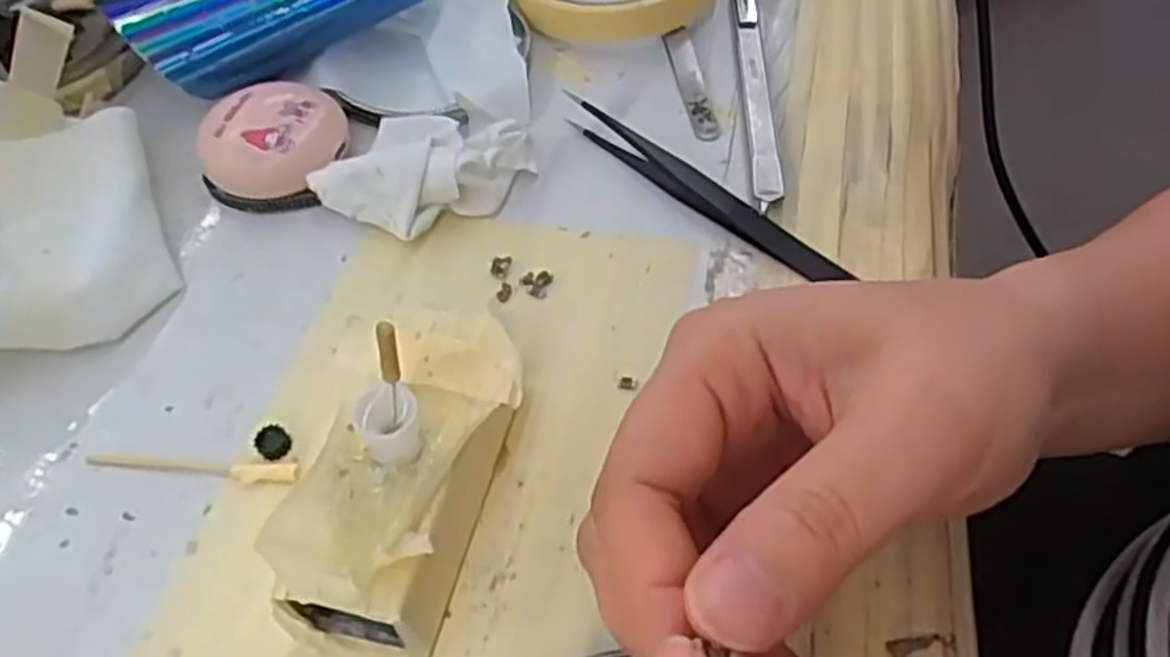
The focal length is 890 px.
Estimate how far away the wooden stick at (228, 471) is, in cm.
24.2
